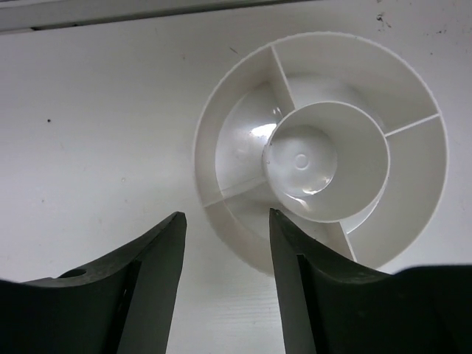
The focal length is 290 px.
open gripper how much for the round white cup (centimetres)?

I'd say 9.2 cm.

